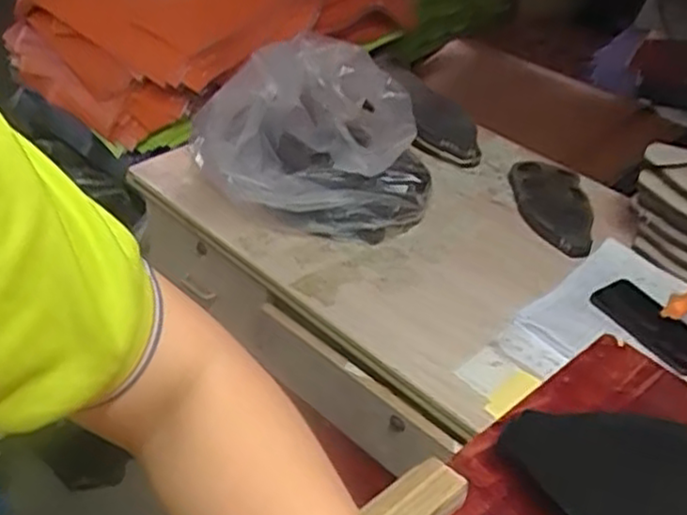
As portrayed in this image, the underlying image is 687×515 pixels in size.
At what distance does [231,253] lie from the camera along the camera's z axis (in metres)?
1.021

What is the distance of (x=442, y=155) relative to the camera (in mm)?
1203

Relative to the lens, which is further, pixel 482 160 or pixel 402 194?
pixel 482 160

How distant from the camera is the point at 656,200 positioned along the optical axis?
38.24 inches

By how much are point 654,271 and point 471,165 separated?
34.1 cm

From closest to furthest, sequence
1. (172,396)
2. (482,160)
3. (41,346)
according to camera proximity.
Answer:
(41,346) → (172,396) → (482,160)

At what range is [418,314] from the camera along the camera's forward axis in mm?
891

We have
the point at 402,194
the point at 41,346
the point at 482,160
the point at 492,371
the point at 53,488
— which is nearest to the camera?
the point at 41,346

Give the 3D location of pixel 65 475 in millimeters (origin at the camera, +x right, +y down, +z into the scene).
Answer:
(-559, 437, 1460)

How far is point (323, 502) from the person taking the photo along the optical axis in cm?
32.2

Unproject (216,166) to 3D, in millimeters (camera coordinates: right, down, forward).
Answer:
(-167, -119, 957)

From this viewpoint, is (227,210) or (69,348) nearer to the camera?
(69,348)

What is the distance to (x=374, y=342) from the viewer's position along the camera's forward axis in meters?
0.868

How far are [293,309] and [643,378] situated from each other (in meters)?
0.491

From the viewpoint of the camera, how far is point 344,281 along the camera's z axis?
0.961 meters

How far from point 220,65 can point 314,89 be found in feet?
2.059

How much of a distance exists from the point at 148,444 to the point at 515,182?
918 mm

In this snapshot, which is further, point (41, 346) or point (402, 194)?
point (402, 194)

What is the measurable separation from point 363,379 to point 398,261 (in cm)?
18.6

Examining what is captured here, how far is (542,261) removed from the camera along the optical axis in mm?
1022

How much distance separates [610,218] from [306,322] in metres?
0.490

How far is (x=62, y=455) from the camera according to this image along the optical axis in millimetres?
1451

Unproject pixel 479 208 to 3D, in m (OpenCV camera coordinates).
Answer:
(0.216, -0.078, 1.150)
